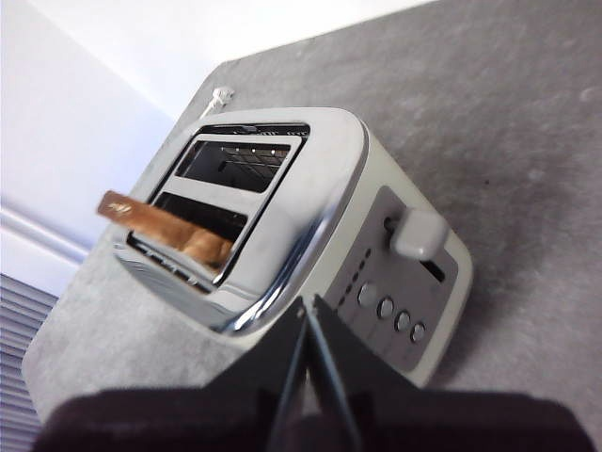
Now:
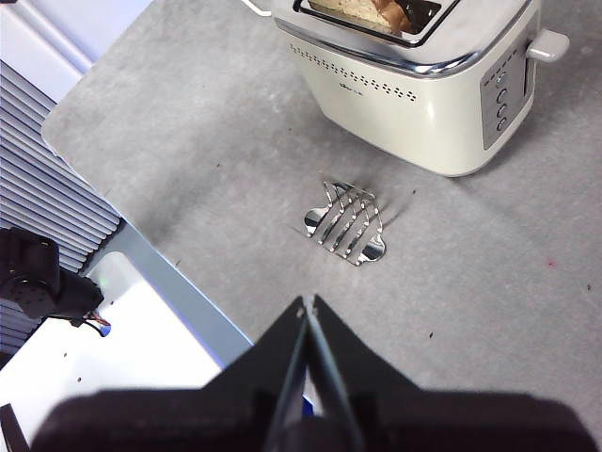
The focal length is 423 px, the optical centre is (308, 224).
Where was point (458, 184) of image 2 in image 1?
hidden
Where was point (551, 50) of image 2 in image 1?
[420, 244]
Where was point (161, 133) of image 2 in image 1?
[107, 357]
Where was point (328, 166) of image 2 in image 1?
hidden
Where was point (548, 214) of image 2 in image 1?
out of view
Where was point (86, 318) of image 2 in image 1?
out of view
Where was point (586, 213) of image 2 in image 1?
out of view
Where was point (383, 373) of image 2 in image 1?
on the gripper
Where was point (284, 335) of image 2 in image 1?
on the gripper
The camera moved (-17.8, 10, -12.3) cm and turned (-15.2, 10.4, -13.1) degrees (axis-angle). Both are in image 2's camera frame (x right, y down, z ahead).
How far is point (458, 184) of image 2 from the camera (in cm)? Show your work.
In image 1: hidden, so can't triangulate
Estimated depth ≈ 47.1 cm
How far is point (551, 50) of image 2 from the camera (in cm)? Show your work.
In image 1: (420, 244)
Lens distortion: small
Corrected for the turn = (420, 244) rotated by (15.2, -10.4, 13.1) degrees = (348, 148)
Disparity in x = 348 - 551 = -203 px
Pixels from centre = 348 - 308 = 40 px
Depth = (focal length * move right - pixels from centre * move ahead) / disparity = (423 * (-17.8) - 40 * (-12.3)) / (-203) = (-7529.4 - (-492)) / (-203) = -7037.4 / (-203) = 34.7 cm
